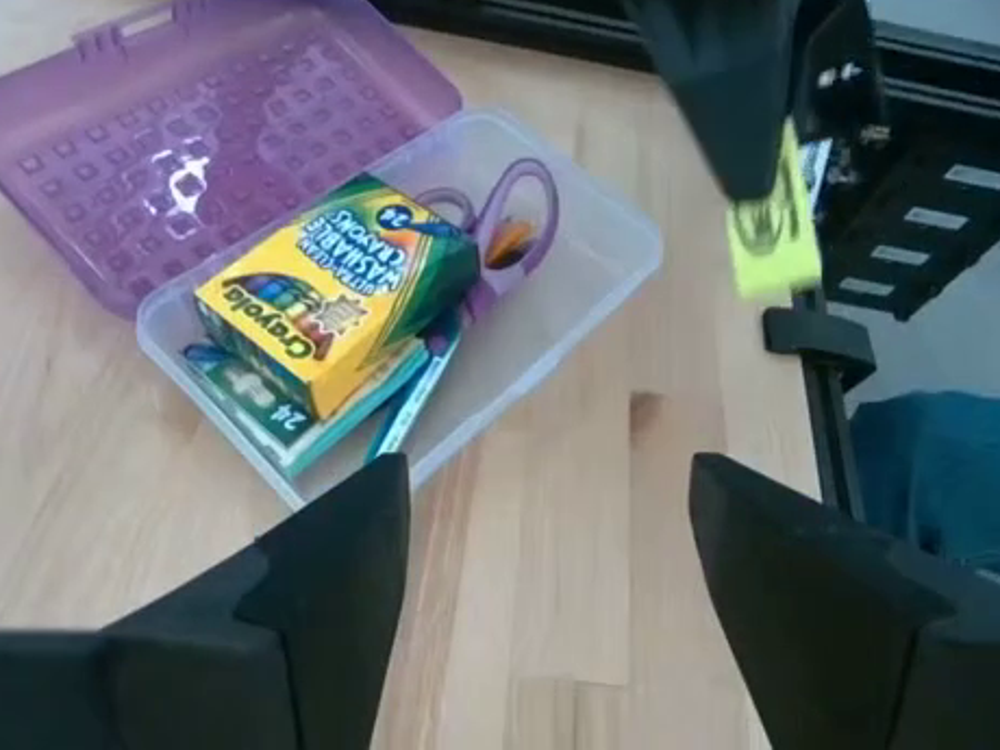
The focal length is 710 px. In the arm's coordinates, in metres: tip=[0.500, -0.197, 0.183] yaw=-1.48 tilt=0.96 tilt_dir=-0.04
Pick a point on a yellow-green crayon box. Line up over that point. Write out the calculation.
Yellow-green crayon box: pixel (333, 294)
Going straight down, the gripper lands at: (435, 691)
Gap right in the picture ≈ -0.052 m
Gap up in the picture ≈ 0.139 m
Picture right, in the arm's axes = (cos(yaw), sin(yaw)) = (cos(-1.48), sin(-1.48)) = (0.091, -0.996)
Picture up, in the arm's axes = (-sin(yaw), cos(yaw)) = (0.996, 0.091)
Move = gap right · picture right + gap up · picture up = -0.052 · (0.091, -0.996) + 0.139 · (0.996, 0.091) = (0.134, 0.064) m
Target = tip + move = (0.500, -0.197) + (0.134, 0.064) = (0.634, -0.133) m
Distance to move = √(0.134² + 0.064²) = 0.148 m
Lined up before moving (within 0.02 m)? 0.148 ≥ 0.02, so no
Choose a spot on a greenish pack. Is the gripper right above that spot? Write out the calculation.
Greenish pack: pixel (253, 392)
Going straight down, the gripper lands at: (435, 691)
Gap right in the picture ≈ -0.078 m
Gap up in the picture ≈ 0.101 m
Picture right, in the arm's axes = (cos(yaw), sin(yaw)) = (cos(-1.48), sin(-1.48)) = (0.091, -0.996)
Picture up, in the arm's axes = (-sin(yaw), cos(yaw)) = (0.996, 0.091)
Move = gap right · picture right + gap up · picture up = -0.078 · (0.091, -0.996) + 0.101 · (0.996, 0.091) = (0.093, 0.087) m
Target = tip + move = (0.500, -0.197) + (0.093, 0.087) = (0.593, -0.110) m
Distance to move = √(0.093² + 0.087²) = 0.127 m
Lined up (within 0.02 m)? 0.127 ≥ 0.02, so no
